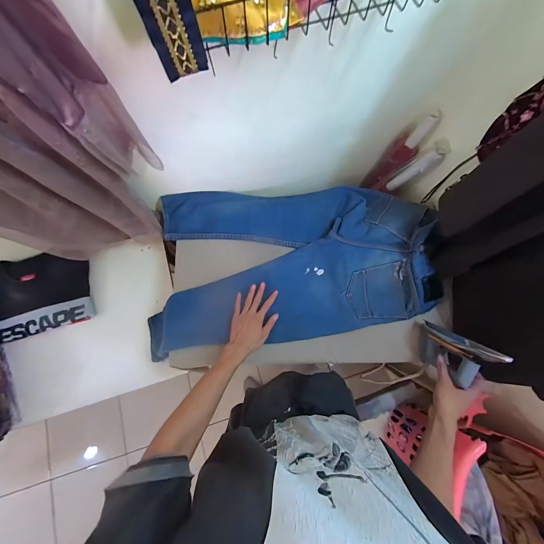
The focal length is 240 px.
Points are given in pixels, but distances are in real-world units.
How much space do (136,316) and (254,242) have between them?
18.86 inches

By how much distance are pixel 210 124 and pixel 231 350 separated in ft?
1.820

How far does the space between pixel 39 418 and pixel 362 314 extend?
3.324ft

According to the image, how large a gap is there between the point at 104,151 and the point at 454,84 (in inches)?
31.93

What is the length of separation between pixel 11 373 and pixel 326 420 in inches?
37.37

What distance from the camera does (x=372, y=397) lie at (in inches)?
39.97

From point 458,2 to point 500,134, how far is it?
0.320m

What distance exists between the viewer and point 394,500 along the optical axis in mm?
239

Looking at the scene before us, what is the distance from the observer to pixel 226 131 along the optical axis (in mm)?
631

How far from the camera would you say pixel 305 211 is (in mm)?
755

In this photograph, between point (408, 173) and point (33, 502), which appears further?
point (33, 502)

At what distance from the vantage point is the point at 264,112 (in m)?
0.583

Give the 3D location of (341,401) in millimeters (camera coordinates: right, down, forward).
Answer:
(149, 278, 518)

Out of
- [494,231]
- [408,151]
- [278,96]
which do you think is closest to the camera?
[494,231]

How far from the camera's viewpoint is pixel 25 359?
75.4cm

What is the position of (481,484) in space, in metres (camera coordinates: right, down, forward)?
(0.500, 0.507, 0.576)

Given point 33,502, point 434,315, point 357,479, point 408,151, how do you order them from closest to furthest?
1. point 357,479
2. point 434,315
3. point 408,151
4. point 33,502

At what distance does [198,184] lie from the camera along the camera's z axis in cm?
75.7

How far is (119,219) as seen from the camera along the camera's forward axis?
67.6 cm

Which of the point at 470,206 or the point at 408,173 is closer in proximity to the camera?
the point at 470,206

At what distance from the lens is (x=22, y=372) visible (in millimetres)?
746

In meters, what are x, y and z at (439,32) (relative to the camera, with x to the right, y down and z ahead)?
(0.381, -0.546, 0.552)

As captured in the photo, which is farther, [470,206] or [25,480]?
[25,480]
